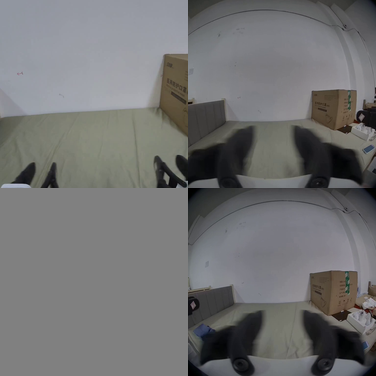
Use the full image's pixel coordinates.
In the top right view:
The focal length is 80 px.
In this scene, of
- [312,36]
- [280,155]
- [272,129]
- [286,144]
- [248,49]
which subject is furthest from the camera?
[312,36]

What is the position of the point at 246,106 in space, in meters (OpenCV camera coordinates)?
(-0.562, 0.204, 1.108)

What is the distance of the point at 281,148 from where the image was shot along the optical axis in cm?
51.5

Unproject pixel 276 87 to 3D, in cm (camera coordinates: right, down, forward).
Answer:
(-8.4, -11.3, 120.3)

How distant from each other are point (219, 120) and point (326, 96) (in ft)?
5.045

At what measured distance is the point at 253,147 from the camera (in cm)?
48.8

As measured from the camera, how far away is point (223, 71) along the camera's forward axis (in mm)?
1020

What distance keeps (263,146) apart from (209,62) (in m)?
1.709

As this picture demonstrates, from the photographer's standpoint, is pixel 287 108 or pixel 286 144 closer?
pixel 286 144

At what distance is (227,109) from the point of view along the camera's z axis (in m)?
1.036

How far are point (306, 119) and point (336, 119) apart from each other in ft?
1.853

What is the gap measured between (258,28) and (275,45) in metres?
0.598

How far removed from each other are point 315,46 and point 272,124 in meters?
1.731

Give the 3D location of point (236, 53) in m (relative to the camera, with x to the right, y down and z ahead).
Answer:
(-0.789, -0.738, 1.065)

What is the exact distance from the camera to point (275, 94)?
119.9cm

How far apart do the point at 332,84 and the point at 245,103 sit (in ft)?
5.681

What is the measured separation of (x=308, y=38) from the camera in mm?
1329

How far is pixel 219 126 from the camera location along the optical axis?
0.734 metres

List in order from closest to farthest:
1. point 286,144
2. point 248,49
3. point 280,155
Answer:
1. point 280,155
2. point 286,144
3. point 248,49

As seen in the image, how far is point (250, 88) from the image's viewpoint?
112.2 cm

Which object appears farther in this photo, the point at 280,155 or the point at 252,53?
the point at 252,53

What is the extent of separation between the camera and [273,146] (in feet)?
1.722

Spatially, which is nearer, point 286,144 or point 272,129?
point 286,144
